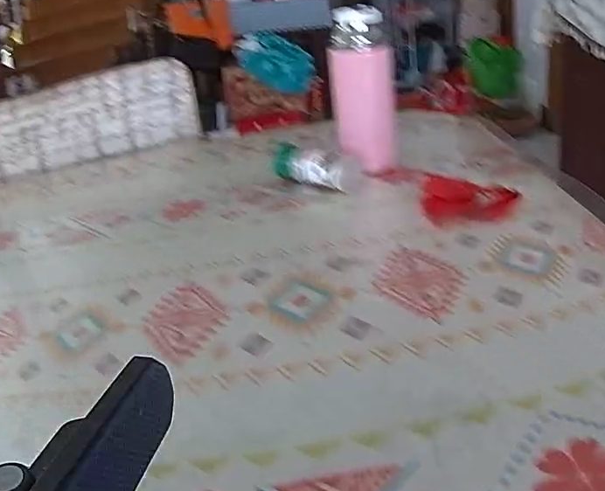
### Let me know whether the crumpled red wrapper at pixel (465, 198) is farther from the camera than 1 meter.
Options: No | Yes
No

### The plastic bottle at pixel (316, 168) vs the table at pixel (312, 325): is the first one nearer the camera?
Options: Yes | No
No

### Would you say pixel (237, 98) sits under 6 meters away from the camera?
Options: No | Yes
Yes

### Order the upright pink flask at pixel (365, 98) and pixel (432, 40) by distance to the camera: which is closest?
Options: pixel (432, 40) | the upright pink flask at pixel (365, 98)
the upright pink flask at pixel (365, 98)

### Tell me the distance from the camera to pixel (525, 105).
Options: 1.45 meters | 2.89 meters
2.89 meters

### What distance separates pixel (595, 65) from the camera?
Options: 1.40 meters | 0.68 meters | 0.16 meters | 0.33 meters
1.40 meters

### how far away is pixel (397, 88) from the camera in this shot
Options: 1.09 meters | 3.79 meters | 0.58 meters | 2.03 meters
3.79 meters

### distance camera pixel (8, 23)
Options: 7.20 meters | 32.38 meters | 3.39 meters | 15.27 meters
3.39 meters

